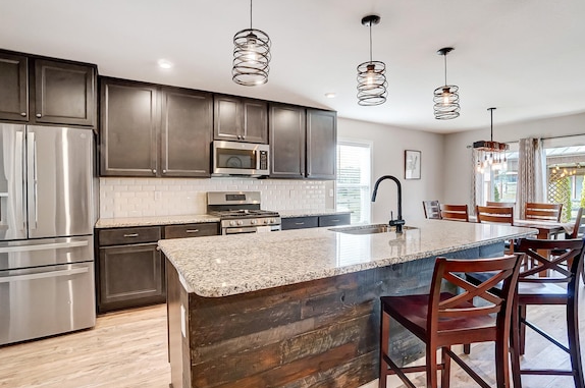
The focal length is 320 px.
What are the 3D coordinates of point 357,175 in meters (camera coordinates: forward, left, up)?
(5.71, -1.13, 0.32)

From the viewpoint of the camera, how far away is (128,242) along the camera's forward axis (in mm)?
3164

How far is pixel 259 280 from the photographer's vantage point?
3.77ft

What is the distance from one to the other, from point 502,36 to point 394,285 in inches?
82.1

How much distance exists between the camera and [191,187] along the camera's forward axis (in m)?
4.07

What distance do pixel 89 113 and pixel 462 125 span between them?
19.3 ft

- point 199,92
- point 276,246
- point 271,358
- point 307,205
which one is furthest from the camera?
point 307,205

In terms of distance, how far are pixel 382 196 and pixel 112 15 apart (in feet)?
16.2

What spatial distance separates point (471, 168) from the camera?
6.42m

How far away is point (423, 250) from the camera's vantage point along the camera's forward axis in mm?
1664

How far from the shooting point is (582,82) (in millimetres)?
3622

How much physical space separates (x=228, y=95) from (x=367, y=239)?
280 cm

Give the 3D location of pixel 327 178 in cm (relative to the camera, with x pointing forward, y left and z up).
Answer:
(483, -52, 23)

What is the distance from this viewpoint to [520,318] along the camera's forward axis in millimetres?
2165

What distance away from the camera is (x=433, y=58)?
2930 millimetres

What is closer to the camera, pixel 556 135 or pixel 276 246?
pixel 276 246

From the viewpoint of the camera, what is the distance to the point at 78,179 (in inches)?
109

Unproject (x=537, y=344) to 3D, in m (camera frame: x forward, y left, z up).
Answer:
(2.56, -1.90, -1.17)

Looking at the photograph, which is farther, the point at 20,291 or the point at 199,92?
the point at 199,92

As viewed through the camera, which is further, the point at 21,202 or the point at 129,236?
the point at 129,236

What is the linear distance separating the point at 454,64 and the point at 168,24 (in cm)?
252

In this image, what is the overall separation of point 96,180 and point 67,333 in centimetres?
145

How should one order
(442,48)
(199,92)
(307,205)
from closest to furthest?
1. (442,48)
2. (199,92)
3. (307,205)
